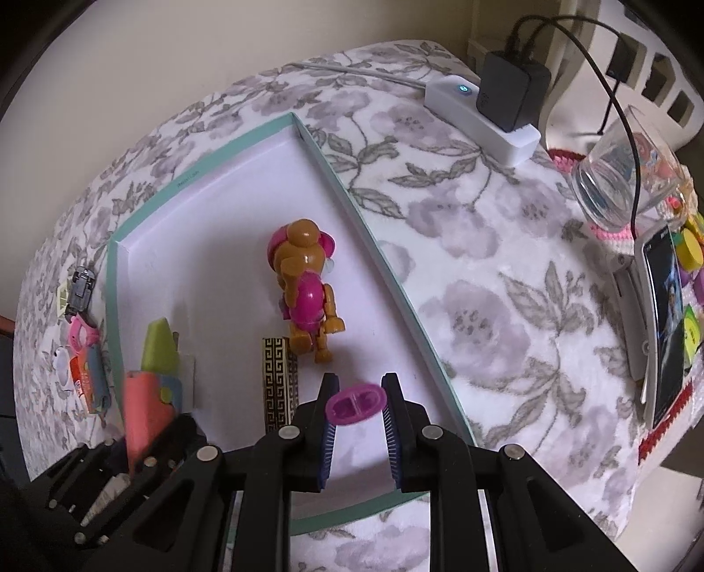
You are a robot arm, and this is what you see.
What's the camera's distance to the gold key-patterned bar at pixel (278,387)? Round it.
5 inches.
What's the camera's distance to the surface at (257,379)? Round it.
6 inches.
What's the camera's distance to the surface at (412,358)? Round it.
6 inches.
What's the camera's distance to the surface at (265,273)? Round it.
7 inches.
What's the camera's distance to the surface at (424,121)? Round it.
8 inches.
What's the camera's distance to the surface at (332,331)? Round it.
5 inches.
